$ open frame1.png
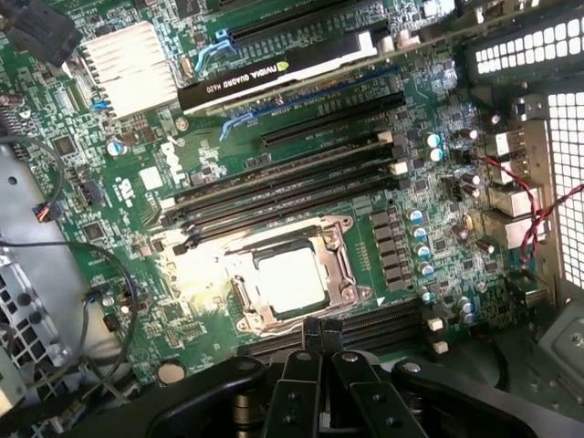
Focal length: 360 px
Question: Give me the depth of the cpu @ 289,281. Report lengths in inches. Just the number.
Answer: 9.9

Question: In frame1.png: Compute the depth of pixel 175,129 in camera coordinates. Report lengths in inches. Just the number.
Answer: 9.0

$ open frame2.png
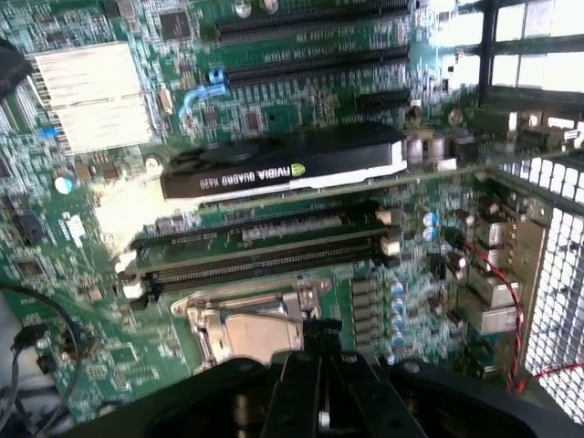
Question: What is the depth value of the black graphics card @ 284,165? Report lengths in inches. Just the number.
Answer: 4.9

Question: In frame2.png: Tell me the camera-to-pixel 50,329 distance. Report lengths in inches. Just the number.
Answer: 8.9

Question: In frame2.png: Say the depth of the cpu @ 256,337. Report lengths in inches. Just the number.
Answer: 9.2

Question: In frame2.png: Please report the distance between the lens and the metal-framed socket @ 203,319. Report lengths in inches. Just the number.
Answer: 9.0

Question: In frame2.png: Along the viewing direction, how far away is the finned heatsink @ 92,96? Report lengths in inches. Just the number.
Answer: 6.5

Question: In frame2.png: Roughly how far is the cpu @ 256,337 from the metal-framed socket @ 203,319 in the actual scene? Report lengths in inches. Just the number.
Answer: 1.4

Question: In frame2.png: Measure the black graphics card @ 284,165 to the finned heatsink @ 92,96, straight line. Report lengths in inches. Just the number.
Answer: 4.2

